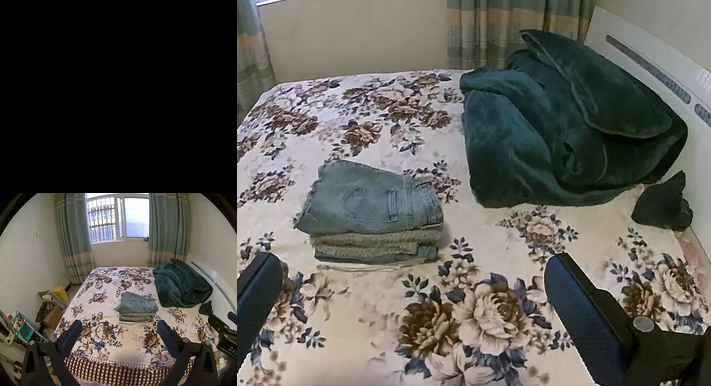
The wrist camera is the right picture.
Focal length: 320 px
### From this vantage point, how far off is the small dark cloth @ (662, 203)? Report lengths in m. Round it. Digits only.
1.0

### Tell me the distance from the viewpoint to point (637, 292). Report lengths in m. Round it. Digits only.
0.8

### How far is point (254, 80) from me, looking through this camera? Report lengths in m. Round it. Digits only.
1.7

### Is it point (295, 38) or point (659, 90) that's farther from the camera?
point (295, 38)

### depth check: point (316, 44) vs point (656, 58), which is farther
point (316, 44)

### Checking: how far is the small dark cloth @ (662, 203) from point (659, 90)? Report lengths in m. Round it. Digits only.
0.5

